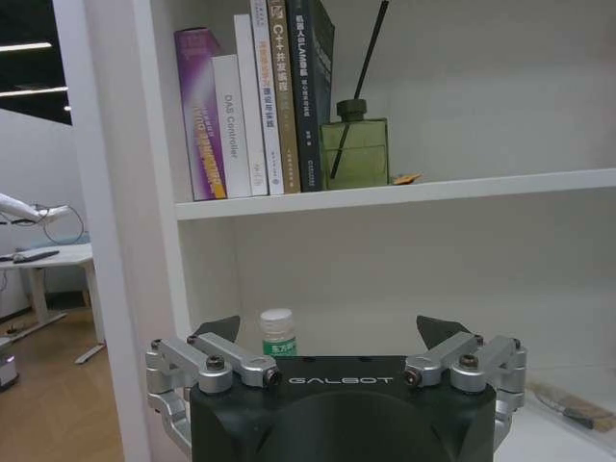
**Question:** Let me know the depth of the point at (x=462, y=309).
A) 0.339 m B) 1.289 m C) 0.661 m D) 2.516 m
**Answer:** C) 0.661 m

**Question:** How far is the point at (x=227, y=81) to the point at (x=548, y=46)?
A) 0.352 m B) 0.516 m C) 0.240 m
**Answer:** B) 0.516 m

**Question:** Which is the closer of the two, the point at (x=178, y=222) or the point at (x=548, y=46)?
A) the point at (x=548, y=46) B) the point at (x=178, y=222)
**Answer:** B) the point at (x=178, y=222)

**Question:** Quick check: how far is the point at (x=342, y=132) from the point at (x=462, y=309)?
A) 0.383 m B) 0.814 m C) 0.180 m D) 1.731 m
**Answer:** A) 0.383 m

